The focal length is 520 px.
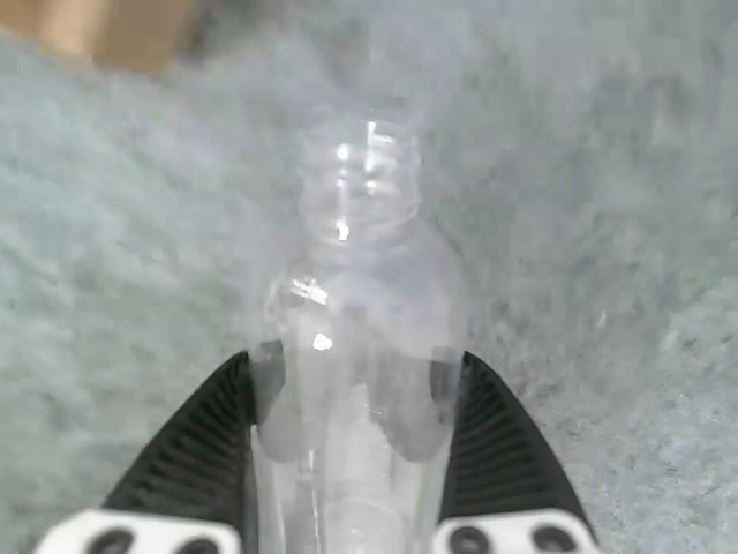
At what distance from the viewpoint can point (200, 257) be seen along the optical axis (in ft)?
0.53

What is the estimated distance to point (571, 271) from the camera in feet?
0.54

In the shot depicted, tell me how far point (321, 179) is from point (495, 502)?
9.4 centimetres

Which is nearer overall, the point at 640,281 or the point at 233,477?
the point at 233,477

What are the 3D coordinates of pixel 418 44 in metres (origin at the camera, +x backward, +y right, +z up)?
(-0.141, 0.010, 0.063)

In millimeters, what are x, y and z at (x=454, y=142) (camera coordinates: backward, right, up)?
(-150, 22, 39)

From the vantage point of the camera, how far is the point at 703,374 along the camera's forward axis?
180 mm

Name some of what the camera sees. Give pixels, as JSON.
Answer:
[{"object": "uncapped clear bottle", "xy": [361, 289]}]

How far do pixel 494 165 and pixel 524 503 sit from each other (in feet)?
0.32

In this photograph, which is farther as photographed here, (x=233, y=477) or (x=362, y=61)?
(x=362, y=61)

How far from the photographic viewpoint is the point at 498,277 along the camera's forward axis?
0.17 meters

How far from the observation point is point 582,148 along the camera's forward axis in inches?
6.00

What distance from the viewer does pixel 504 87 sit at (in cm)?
14.6

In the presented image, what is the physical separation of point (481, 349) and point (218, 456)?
0.10 metres

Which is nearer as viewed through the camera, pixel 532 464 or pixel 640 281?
pixel 532 464

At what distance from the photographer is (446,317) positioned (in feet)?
0.51

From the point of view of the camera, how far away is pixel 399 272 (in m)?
0.15
